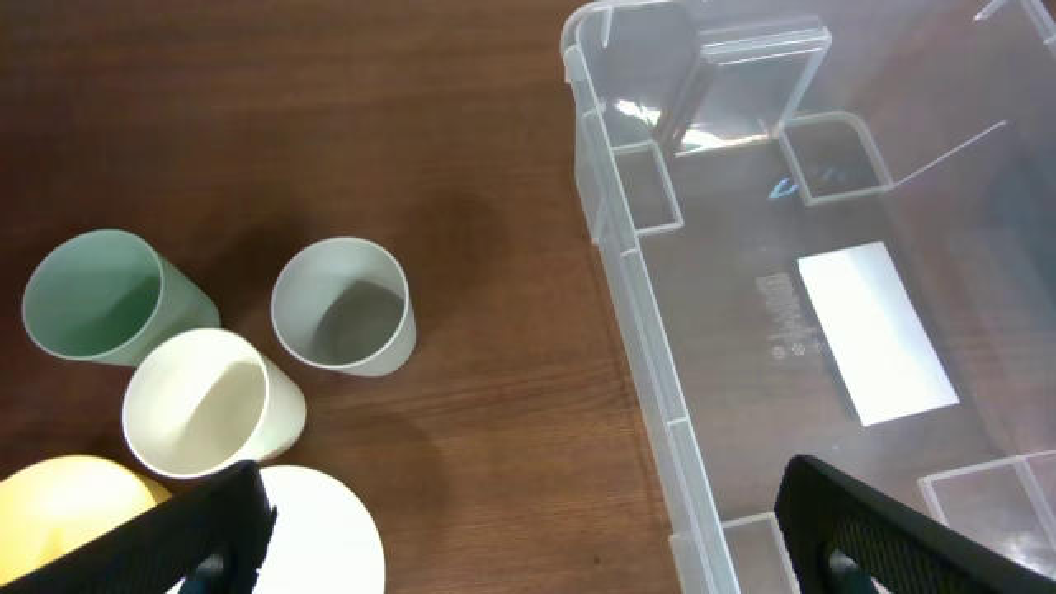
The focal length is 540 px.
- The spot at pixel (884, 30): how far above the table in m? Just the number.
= 0.099
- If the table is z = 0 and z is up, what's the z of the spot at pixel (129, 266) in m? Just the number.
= 0.055
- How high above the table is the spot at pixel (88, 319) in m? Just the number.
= 0.049
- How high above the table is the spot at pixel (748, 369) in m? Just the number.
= 0.000
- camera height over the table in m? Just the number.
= 0.370
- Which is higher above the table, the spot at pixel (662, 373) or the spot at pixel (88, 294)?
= spot at pixel (662, 373)
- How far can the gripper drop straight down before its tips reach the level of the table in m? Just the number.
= 0.269
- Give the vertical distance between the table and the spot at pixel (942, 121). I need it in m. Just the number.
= 0.061
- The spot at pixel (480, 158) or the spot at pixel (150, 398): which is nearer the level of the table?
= spot at pixel (480, 158)
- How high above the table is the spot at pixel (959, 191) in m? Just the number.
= 0.041
